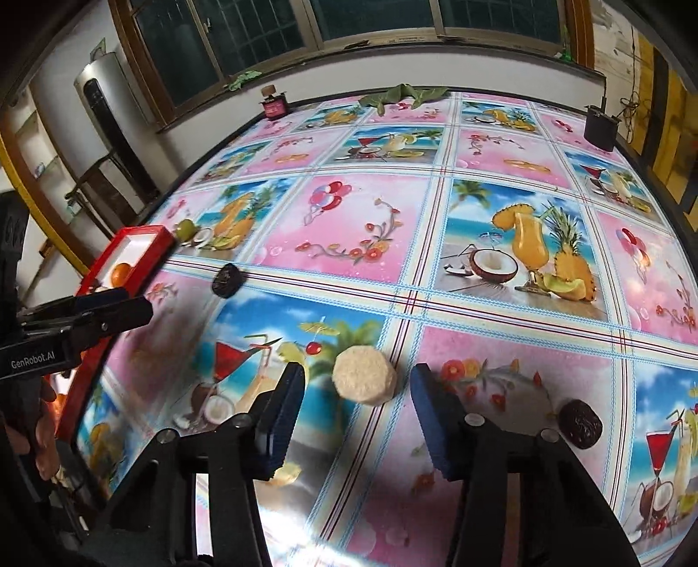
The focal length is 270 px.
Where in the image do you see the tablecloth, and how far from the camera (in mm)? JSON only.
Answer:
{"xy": [502, 349], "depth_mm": 128}

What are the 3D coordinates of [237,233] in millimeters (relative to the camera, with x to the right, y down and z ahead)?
(-118, -66, 243)

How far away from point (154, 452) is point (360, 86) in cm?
142.5

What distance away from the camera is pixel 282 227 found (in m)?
0.229

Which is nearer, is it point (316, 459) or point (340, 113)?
point (316, 459)

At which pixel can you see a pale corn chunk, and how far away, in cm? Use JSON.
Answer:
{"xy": [364, 375], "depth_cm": 11.1}

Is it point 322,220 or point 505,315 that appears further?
point 322,220

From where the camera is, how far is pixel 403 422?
120 mm

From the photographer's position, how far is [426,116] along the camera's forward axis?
330mm

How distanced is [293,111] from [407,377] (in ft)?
2.144

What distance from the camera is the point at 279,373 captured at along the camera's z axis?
5.87 inches

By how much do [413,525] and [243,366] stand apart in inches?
5.29

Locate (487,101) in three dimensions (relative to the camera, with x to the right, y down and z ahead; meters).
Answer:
(0.239, -0.363, 0.347)

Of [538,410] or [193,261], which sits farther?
[193,261]

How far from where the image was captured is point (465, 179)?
0.710ft

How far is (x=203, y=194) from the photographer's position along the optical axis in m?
0.339

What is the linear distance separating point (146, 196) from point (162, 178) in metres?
0.218

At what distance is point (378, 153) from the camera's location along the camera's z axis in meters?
0.274

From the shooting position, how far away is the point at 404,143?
281 millimetres
